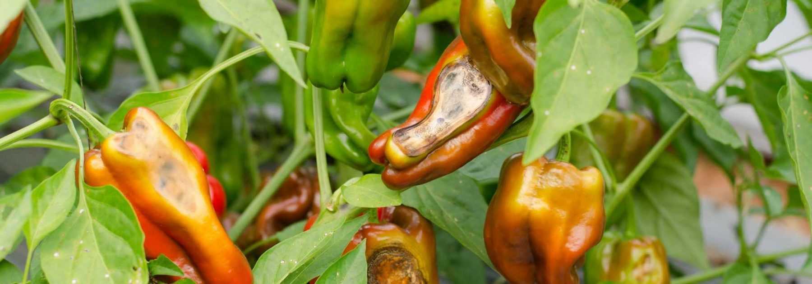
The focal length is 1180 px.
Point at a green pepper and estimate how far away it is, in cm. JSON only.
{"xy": [335, 133], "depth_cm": 82.6}
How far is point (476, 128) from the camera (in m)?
0.691
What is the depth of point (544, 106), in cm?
59.7
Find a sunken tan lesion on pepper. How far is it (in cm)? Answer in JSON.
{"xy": [443, 113], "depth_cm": 69.2}
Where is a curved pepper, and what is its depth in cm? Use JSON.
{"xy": [443, 124], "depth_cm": 68.9}
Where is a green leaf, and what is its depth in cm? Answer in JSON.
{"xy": [671, 210], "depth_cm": 103.7}
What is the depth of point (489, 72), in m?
0.684
